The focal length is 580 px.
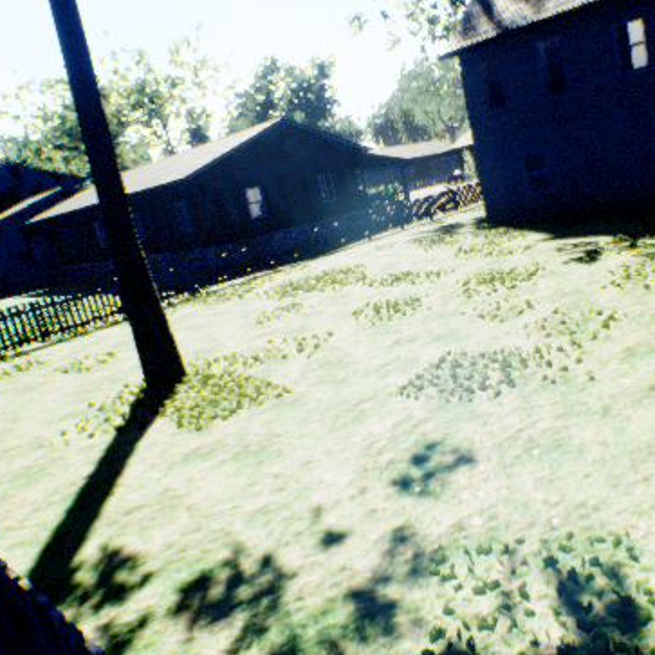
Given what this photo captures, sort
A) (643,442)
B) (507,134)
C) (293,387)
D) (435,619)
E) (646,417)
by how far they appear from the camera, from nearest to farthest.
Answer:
(435,619) → (643,442) → (646,417) → (293,387) → (507,134)

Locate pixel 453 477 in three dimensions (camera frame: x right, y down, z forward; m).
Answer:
(1.19, 1.38, 5.35)

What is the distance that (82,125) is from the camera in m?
9.66

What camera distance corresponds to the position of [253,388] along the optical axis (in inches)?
371

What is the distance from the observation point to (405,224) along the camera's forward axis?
96.5 feet

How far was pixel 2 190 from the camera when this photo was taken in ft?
175

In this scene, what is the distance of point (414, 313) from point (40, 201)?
136 ft

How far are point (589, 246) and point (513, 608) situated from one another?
12.4 meters

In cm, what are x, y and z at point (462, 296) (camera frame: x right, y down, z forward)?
(292, -66, 1201)

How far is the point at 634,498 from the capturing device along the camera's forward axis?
432 centimetres

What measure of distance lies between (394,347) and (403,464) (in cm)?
404

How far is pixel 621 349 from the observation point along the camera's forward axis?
7.16 m

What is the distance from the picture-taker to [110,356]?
46.8 ft

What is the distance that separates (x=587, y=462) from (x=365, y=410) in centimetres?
306

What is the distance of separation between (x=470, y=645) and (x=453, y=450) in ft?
8.10

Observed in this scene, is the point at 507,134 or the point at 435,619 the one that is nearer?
the point at 435,619

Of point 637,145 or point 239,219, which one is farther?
point 239,219

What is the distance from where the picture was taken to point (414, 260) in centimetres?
1824

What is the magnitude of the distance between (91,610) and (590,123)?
65.2 feet

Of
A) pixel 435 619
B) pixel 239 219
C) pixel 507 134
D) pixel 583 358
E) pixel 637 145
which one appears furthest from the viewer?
pixel 239 219

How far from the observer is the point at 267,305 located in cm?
1631

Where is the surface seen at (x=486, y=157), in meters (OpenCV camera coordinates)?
(6.40, -6.82, 22.09)

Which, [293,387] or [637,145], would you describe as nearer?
[293,387]
